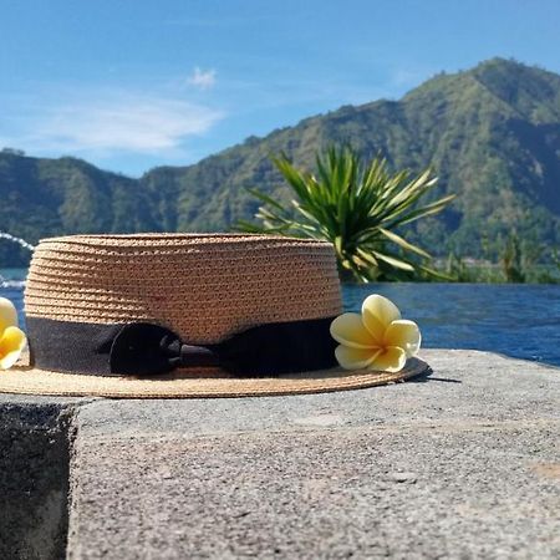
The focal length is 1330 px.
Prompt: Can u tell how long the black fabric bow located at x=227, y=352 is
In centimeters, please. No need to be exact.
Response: 14 cm

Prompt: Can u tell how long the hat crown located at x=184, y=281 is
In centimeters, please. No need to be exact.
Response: 20 cm

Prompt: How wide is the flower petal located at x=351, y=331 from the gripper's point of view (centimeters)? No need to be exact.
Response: 2 cm

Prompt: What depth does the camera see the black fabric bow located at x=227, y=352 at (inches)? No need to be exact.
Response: 33 in

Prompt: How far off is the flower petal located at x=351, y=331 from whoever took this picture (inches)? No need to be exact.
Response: 34 in

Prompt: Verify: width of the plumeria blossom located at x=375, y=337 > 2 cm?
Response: Yes

